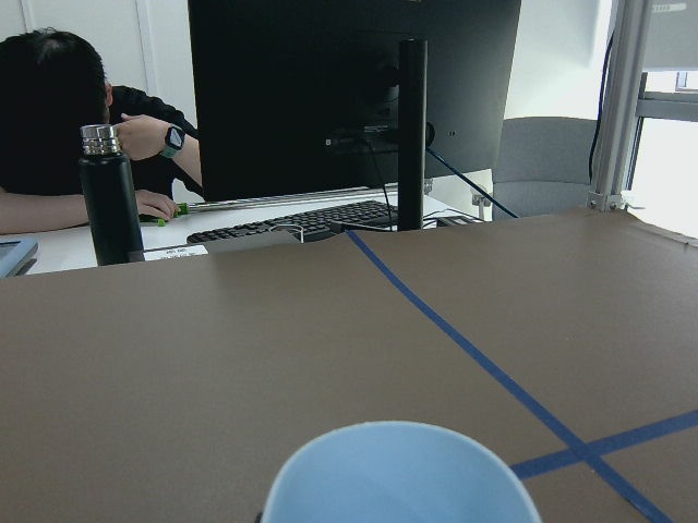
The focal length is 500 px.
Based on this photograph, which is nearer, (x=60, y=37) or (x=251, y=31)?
(x=251, y=31)

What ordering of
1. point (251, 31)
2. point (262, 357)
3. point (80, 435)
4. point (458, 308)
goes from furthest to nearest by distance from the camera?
point (251, 31) → point (458, 308) → point (262, 357) → point (80, 435)

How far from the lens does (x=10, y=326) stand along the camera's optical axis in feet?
1.365

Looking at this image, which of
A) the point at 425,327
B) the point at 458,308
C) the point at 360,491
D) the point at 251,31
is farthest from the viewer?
the point at 251,31

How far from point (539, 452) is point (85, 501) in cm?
23.4

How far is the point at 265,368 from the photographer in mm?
353

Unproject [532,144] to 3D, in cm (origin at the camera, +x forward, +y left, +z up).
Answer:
(188.6, -68.8, 43.3)

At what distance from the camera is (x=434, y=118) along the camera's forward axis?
78.6cm

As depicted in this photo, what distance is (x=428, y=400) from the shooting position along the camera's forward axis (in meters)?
0.317

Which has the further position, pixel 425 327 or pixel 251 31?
pixel 251 31

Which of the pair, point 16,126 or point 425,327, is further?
point 16,126

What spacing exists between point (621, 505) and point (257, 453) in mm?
183

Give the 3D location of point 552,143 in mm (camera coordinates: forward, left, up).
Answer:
(1864, -753, 432)

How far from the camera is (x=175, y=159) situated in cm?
117.3

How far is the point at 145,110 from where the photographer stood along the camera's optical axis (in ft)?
3.828

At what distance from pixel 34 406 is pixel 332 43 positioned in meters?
0.548

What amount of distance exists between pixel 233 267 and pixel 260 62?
0.277 m

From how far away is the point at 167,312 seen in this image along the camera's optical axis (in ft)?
1.433

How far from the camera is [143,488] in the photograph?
0.827 feet

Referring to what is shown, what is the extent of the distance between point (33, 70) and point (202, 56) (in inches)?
21.15

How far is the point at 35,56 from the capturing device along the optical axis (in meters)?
0.928

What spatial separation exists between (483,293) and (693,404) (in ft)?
0.618

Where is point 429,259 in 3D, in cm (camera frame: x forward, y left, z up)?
(54.9, -8.7, 0.0)
